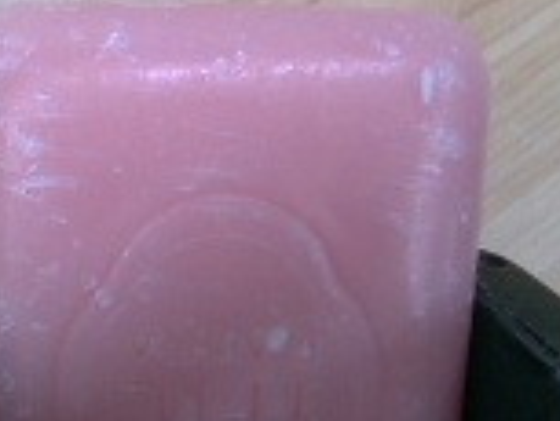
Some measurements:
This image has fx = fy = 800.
(1) Estimate how far pixel [126, 364] lies from pixel [393, 280] in the physical scene. Use millimeters.
Solution: 25 mm.
(2) depth from camera for pixel [60, 272]
Use millimeters.
Solution: 68 mm.
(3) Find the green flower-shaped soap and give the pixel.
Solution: No green flower-shaped soap visible.
(4) Give a pixel on the pink soap, and its distance along the optical axis in millimeters.
Solution: [221, 360], 71 mm
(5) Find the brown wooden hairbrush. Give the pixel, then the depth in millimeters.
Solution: No brown wooden hairbrush in this image.
